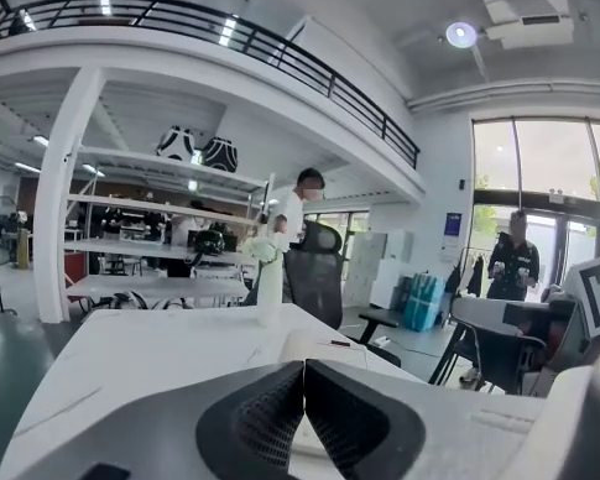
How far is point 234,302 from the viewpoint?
7.456ft

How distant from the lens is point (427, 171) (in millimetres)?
3551

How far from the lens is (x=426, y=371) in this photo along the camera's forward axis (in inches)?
54.56

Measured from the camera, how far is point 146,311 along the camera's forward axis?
0.451 m

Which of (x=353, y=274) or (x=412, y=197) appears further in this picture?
(x=353, y=274)

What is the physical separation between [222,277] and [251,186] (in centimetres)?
125.5

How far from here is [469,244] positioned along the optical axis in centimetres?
279.4

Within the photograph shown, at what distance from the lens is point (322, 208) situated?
585.5 cm

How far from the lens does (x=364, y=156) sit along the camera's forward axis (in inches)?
100.65

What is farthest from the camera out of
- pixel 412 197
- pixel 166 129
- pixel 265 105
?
pixel 412 197

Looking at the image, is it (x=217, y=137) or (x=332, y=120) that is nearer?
(x=217, y=137)

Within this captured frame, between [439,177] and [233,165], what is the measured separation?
3.912 meters

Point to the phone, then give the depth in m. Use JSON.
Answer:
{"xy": [342, 343], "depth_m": 0.332}

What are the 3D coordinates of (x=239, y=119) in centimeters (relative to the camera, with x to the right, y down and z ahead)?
(-84.4, -171.4, 239.5)

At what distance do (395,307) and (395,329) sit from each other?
116.1 cm

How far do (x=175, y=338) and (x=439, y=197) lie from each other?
443.7 centimetres

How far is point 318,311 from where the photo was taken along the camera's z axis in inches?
39.25

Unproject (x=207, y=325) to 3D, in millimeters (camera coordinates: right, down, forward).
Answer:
(-258, 230, 450)
